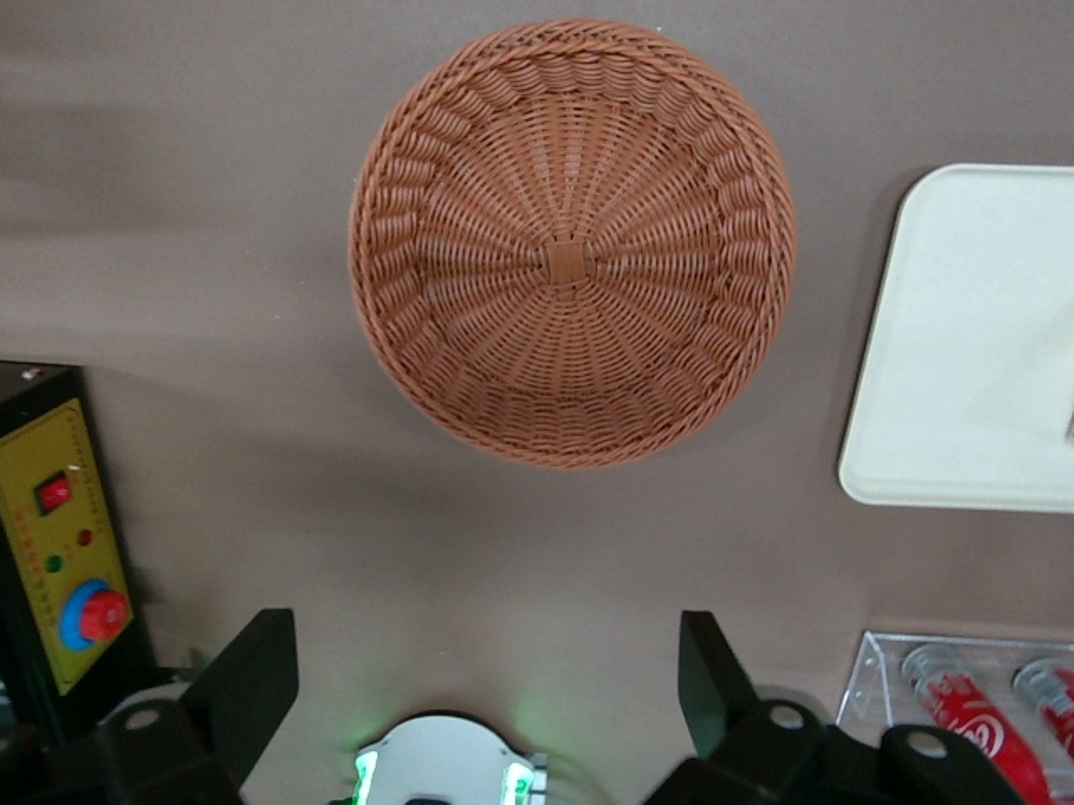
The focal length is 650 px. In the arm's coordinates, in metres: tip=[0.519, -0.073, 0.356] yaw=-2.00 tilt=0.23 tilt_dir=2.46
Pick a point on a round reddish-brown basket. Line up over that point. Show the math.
Round reddish-brown basket: pixel (573, 213)
Where the gripper would land: (548, 307)
Gap right in the image ~ 0.017 m
Gap up in the image ~ 0.066 m
Image right, in the arm's axes = (cos(yaw), sin(yaw)) = (cos(-2.00), sin(-2.00)) = (-0.416, -0.909)
Image up, in the arm's axes = (-sin(yaw), cos(yaw)) = (0.909, -0.416)
Move = gap right * image right + gap up * image up = 0.017 * (-0.416, -0.909) + 0.066 * (0.909, -0.416) = (0.053, -0.043) m
New position = tip + move = (0.519, -0.073) + (0.053, -0.043) = (0.572, -0.116) m
Distance to move = sqrt(0.053**2 + (-0.043)**2) = 0.068 m
Lined up to begin with (within 0.02 m)? 0.068 >= 0.02, so no
